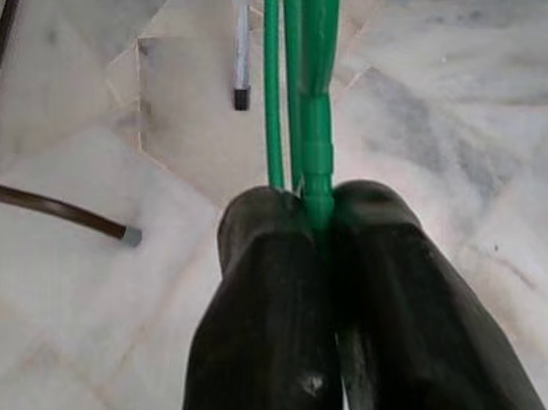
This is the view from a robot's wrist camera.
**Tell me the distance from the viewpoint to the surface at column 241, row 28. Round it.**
about 74cm

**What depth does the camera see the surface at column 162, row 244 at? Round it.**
about 73cm

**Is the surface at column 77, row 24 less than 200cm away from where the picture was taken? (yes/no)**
yes

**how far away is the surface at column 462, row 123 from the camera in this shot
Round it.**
about 83cm

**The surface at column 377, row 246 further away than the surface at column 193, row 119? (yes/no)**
no

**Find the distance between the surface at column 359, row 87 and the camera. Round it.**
about 84cm

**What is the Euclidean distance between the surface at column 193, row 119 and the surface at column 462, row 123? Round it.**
about 40cm

